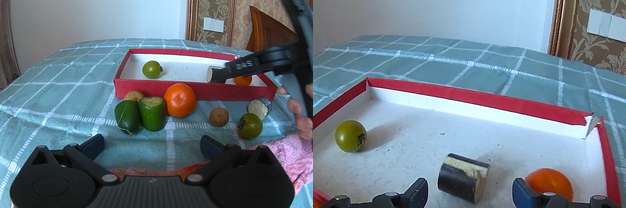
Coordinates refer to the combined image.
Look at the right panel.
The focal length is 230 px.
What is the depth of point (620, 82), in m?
0.433
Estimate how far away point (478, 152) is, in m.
0.236
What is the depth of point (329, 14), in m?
0.764
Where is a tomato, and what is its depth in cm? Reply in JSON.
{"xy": [350, 136], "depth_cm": 20.8}
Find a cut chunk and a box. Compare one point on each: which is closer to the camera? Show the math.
Cut chunk: at (463, 178), depth ~ 16.9 cm
Box: at (442, 102), depth ~ 28.9 cm
Depths: 16.9 < 28.9
Closer: cut chunk
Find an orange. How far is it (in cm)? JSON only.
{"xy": [549, 183], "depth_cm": 16.5}
